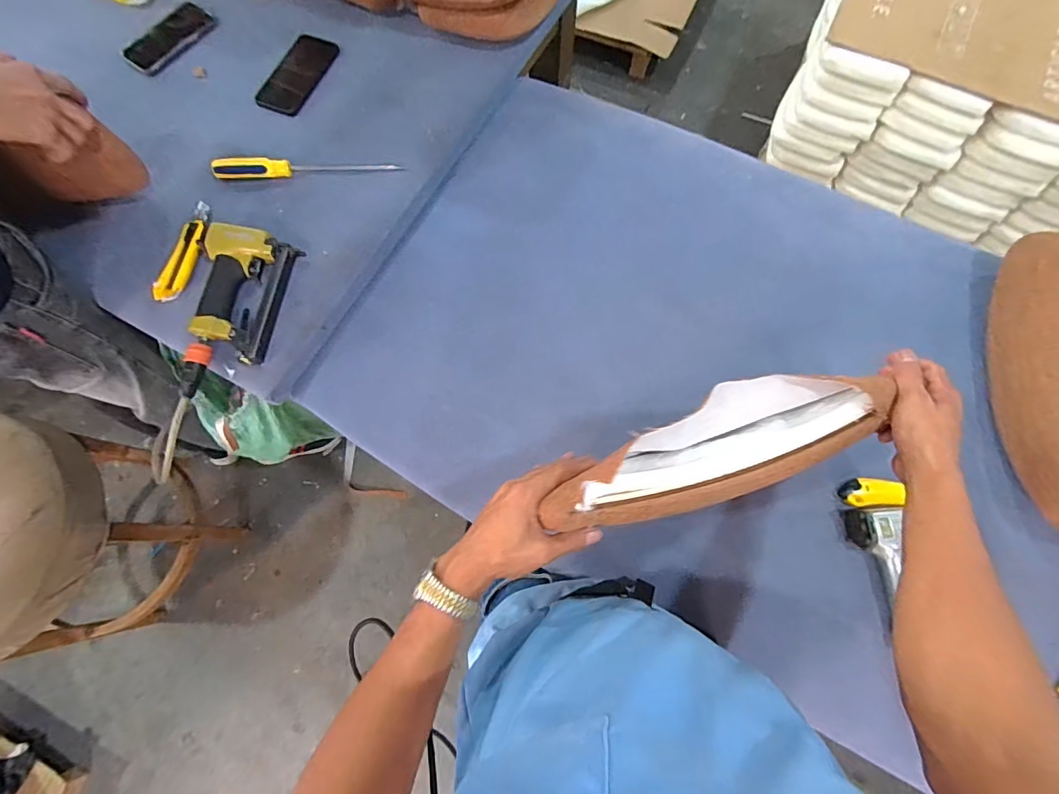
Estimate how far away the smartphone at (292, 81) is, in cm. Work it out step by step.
Opposite edges: (322, 39), (271, 111)
Physical size across the view ≈ 15.3 cm
Size in pixels = sqrt((322 - 271)^2 + (111 - 39)^2) = 88 px
Focal length ≈ 460 px
Depth = focal length * physical size / size in pixels = 460 * 15.3 / 88 = 80.0 cm
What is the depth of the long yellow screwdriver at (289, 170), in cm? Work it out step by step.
Opposite edges: (210, 168), (404, 168)
Physical size across the view ≈ 30.2 cm
Size in pixels = 404 - 210 = 194 px
Depth = focal length * physical size / size in pixels = 460 * 30.2 / 194 = 71.6 cm
